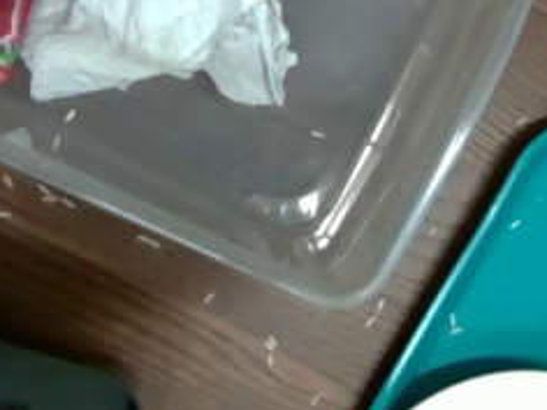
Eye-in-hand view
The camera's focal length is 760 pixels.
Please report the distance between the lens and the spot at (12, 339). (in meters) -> Around 0.359 m.
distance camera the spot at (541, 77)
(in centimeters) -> About 36.5 cm from the camera.
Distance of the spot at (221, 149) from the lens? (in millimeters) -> Roughly 354 mm.
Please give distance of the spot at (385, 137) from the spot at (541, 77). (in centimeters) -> It's about 8.8 cm.
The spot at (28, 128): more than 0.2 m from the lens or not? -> yes
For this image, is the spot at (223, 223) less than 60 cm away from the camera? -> yes
